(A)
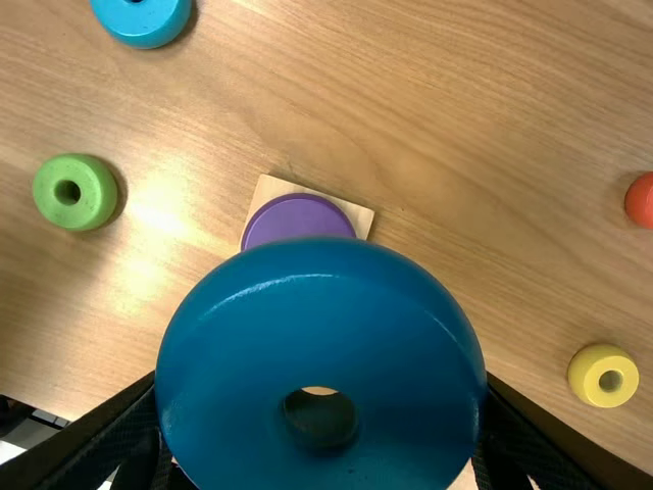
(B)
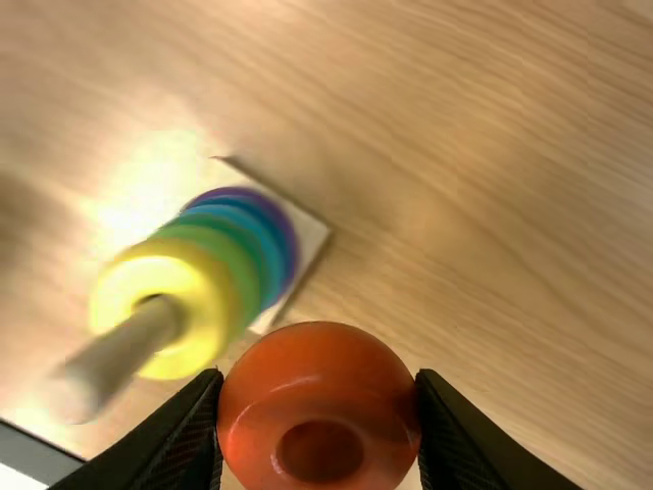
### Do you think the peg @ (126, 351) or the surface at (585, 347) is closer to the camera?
the peg @ (126, 351)

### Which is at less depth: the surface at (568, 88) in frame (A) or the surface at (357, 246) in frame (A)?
the surface at (357, 246) in frame (A)

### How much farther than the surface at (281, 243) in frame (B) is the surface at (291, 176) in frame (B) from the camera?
approximately 2.0 inches

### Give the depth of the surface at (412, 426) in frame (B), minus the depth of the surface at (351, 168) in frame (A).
-8.2 inches

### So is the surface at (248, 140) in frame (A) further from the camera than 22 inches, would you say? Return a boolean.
false

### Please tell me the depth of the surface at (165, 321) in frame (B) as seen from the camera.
approximately 4.8 inches

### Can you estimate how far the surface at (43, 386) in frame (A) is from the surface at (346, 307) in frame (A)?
approximately 13.4 inches

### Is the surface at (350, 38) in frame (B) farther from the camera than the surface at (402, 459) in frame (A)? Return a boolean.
true

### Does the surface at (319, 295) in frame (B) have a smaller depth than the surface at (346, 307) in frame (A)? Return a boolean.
false

